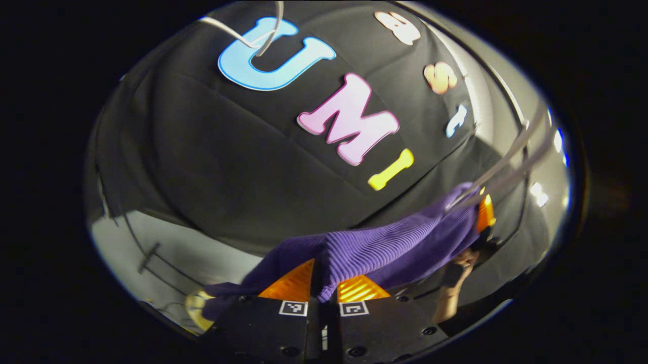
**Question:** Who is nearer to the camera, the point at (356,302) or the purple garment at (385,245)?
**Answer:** point at (356,302)

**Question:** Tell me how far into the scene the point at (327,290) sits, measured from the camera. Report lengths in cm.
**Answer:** 9.5

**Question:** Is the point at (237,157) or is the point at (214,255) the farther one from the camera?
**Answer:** point at (214,255)

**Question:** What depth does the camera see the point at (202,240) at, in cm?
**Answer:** 74.2

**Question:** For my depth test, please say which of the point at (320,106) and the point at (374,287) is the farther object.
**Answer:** point at (320,106)

